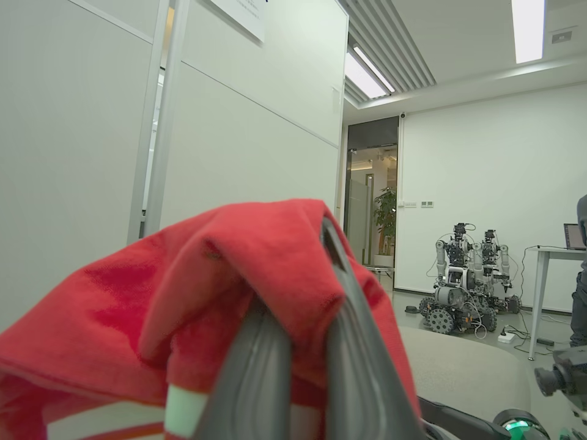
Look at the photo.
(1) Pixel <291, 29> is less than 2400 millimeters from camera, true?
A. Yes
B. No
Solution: A
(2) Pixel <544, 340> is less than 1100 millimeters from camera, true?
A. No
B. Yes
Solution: A
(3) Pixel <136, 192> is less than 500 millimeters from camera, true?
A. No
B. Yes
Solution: A
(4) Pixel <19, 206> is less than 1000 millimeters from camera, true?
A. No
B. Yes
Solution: B
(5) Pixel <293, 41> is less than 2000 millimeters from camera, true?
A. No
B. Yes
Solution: B
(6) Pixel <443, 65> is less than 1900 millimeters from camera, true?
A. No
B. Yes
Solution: A
